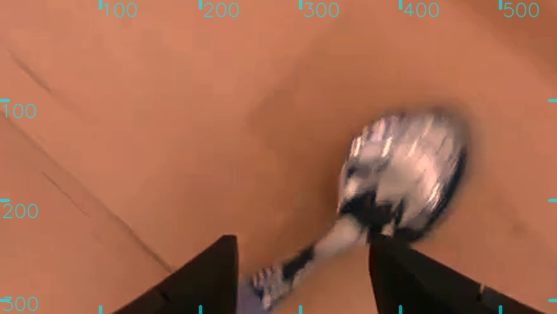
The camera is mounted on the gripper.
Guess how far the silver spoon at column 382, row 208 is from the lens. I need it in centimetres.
12.2 cm
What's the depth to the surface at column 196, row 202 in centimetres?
12.8 cm
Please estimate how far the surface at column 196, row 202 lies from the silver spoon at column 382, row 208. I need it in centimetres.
5.7 cm
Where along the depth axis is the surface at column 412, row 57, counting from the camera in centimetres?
13.2 cm
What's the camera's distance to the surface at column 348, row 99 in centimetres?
13.1 cm
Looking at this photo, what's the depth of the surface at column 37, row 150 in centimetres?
12.7 cm
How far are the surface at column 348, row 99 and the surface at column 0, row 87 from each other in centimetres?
10.9 cm
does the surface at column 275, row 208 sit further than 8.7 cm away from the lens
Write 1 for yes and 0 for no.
1
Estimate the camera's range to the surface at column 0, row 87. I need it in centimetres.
12.8 cm
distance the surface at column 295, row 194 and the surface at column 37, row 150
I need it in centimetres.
8.2 cm
